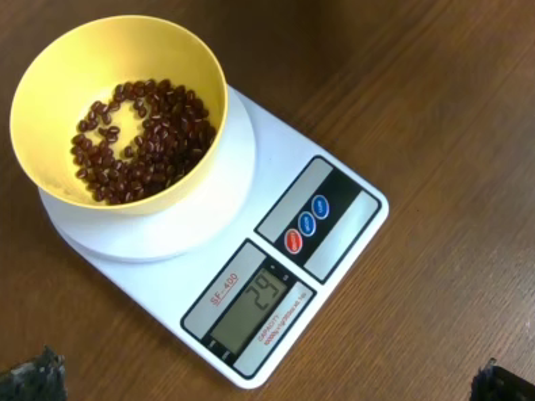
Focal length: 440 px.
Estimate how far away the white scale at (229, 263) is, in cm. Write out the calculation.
True size ≈ 15.1 cm
Opposite edges: (139, 304), (282, 122)
Size in pixels = sqrt((282 - 139)^2 + (304 - 122)^2) = 231 px
Depth = focal length * true size / size in pixels = 440 * 15.1 / 231 = 28.8 cm
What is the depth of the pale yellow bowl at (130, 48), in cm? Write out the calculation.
True size ≈ 11.6 cm
Opposite edges: (15, 93), (222, 131)
Size in pixels = sqrt((222 - 15)^2 + (131 - 93)^2) = 210 px
Depth = focal length * true size / size in pixels = 440 * 11.6 / 210 = 24.3 cm
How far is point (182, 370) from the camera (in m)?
0.280
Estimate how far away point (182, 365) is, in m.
0.281
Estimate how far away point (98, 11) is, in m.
0.365
